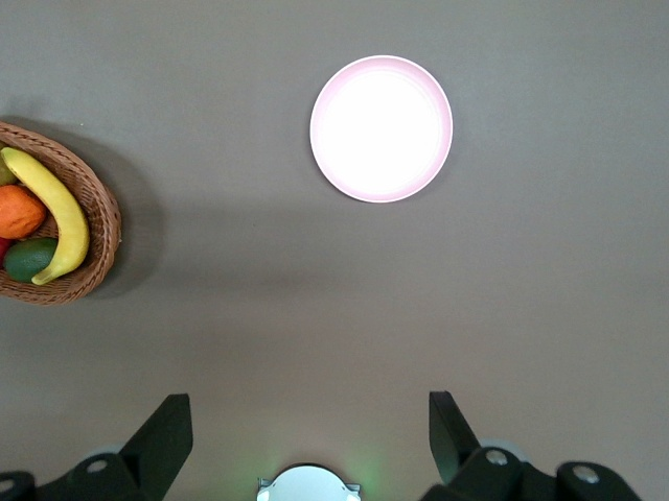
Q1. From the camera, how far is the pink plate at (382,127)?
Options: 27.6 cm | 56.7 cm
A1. 56.7 cm

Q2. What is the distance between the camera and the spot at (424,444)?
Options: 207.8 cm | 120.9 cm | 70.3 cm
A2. 70.3 cm

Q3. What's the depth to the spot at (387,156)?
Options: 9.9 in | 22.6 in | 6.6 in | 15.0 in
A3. 22.6 in

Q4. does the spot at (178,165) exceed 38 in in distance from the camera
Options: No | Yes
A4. No

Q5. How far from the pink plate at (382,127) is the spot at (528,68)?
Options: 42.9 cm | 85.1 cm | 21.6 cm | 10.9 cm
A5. 21.6 cm

